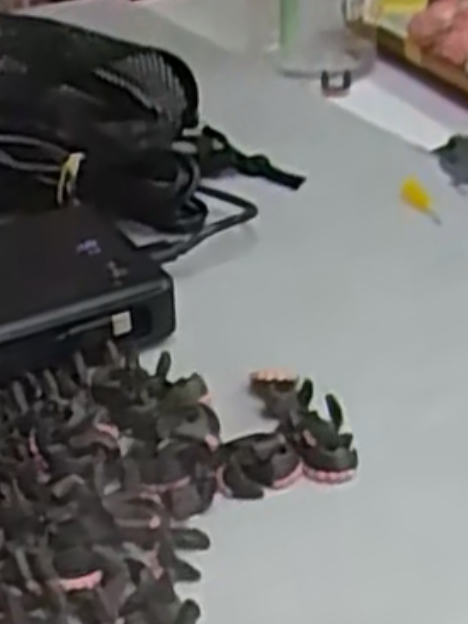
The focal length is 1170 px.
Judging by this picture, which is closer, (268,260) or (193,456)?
(193,456)

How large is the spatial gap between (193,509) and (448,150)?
0.275 metres

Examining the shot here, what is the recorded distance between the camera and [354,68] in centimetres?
63.5

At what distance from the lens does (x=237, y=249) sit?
1.474 ft

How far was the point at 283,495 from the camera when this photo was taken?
1.088 feet

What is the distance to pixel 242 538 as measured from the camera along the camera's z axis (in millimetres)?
316

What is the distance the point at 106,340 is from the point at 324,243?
11.7 cm

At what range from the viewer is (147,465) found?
0.331m

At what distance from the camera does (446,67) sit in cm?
61.5

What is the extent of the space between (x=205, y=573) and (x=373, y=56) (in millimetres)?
412

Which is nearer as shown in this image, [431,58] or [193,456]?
[193,456]

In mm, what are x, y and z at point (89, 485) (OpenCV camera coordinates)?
(-40, 48, 319)

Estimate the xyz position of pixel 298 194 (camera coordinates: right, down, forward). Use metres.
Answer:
(0.028, -0.050, 0.498)

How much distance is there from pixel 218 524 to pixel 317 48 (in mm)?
406

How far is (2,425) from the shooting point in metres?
0.345

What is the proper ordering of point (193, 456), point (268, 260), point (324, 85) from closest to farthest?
1. point (193, 456)
2. point (268, 260)
3. point (324, 85)

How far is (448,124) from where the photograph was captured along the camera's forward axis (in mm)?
569

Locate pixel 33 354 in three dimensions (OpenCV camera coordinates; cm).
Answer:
(-6.3, 1.3, 36.6)

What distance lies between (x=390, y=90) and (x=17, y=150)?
0.237 m

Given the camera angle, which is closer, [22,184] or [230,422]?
[230,422]

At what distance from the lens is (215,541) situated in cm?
31.4

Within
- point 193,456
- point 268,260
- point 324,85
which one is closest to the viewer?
point 193,456

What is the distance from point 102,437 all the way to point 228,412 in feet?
0.162
